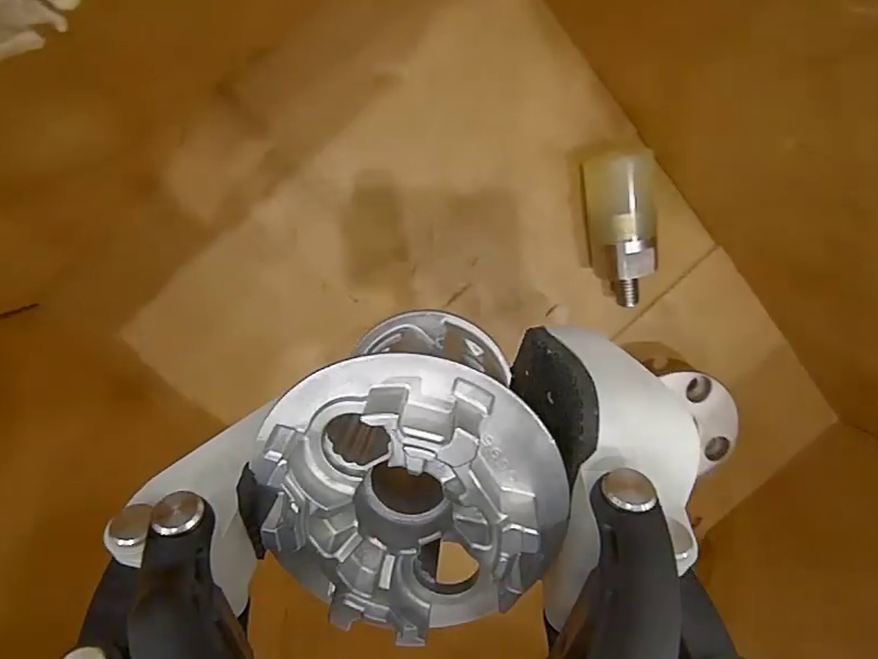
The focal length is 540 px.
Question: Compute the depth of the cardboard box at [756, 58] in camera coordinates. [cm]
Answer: Roughly 13.3 cm.

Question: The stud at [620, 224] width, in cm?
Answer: I'd estimate 2.7 cm.

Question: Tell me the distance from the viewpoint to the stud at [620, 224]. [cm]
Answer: Estimated at 20.3 cm.

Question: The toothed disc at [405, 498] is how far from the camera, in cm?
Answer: Its depth is about 10.0 cm.

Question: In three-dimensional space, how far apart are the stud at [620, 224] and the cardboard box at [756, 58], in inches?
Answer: roughly 3.0 in

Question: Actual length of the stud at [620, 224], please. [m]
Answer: My estimate is 0.063 m.

